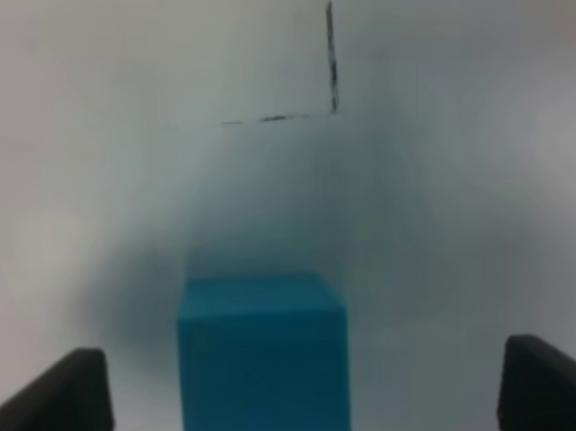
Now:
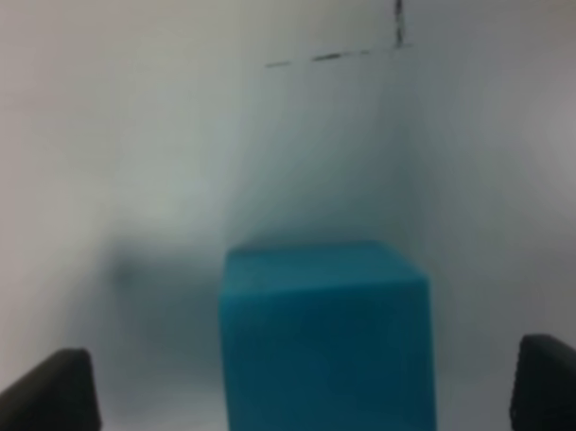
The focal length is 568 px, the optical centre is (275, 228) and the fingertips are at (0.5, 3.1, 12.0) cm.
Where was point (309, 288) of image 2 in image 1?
[253, 314]
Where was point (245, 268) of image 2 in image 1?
[200, 294]
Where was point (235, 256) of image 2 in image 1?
[193, 283]
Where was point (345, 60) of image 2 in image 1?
[289, 122]
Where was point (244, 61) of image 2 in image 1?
[204, 120]
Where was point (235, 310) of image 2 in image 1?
[191, 329]
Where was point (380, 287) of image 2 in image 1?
[311, 314]
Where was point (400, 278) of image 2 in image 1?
[323, 306]
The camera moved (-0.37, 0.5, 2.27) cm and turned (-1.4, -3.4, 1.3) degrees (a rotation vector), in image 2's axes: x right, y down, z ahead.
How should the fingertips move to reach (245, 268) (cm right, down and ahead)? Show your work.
Match in image 1: (200, 294)
Lens distortion: small
With the camera's turn undone = (200, 294) rotated by (1.4, 3.4, -1.3) degrees = (236, 281)
Shift in y = 281 - 268 = 13 px
Pixels from centre = 281 - 228 = 53 px
Depth = (focal length · move down - pixels from centre · move ahead) / shift = (568 · 0.5 - 53 · 2.27) / 13 = (284 - 120.31) / 13 = 163.69 / 13 = 12.6 cm
Right of the camera = (x - centre x) · depth / focal length = (245 - 275) · 12.6 / 568 = -0.7 cm
Down from the camera = (y - centre y) · depth / focal length = (268 - 228) · 12.6 / 568 = 0.9 cm
From the fingertips = (right, down, depth) - fingertips = (-0.7, 0.9, 12.6) - (0.5, 3.1, 12.0) = (-1.2, -2.2, 0.6) cm
If I closed now, would that point be between the fingertips? maybe
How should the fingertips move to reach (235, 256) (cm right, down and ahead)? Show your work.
Match in image 1: (193, 283)
Lens distortion: small
With the camera's turn undone = (193, 283) rotated by (1.4, 3.4, -1.3) degrees = (228, 270)
Shift in y = 270 - 256 = 14 px
Pixels from centre = 270 - 228 = 42 px
Depth = (focal length · move down - pixels from centre · move ahead) / shift = (568 · 0.5 - 42 · 2.27) / 14 = (284 - 95.34) / 14 = 188.66 / 14 = 13.5 cm
Right of the camera = (x - centre x) · depth / focal length = (235 - 275) · 13.5 / 568 = -1.0 cm
Down from the camera = (y - centre y) · depth / focal length = (256 - 228) · 13.5 / 568 = 0.7 cm
From the fingertips = (right, down, depth) - fingertips = (-1.0, 0.7, 13.5) - (0.5, 3.1, 12.0) = (-1.5, -2.4, 1.5) cm
If I closed now, would that point be between the fingertips? no
